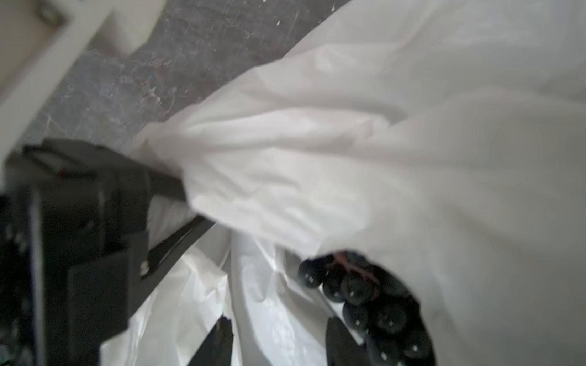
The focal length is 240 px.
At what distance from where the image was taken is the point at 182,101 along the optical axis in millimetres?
243

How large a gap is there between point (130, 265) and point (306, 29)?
24.0 centimetres

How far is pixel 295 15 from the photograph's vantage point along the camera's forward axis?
24.0 centimetres

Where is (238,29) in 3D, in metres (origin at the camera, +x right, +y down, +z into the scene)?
(-0.057, -0.147, 0.247)

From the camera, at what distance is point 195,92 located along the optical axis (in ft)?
0.80

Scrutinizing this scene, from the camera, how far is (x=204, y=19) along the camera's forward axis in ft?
0.84

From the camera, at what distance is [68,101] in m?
0.27

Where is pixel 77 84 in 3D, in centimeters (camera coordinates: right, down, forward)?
(-25.4, -10.8, 27.1)

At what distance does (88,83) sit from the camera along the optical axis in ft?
0.88

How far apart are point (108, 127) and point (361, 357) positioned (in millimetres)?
306

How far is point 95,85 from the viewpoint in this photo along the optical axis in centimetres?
26.6

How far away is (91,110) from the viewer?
0.26 metres

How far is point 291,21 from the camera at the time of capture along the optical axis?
0.24 meters

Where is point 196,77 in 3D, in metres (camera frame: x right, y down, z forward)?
(-0.100, -0.102, 0.246)
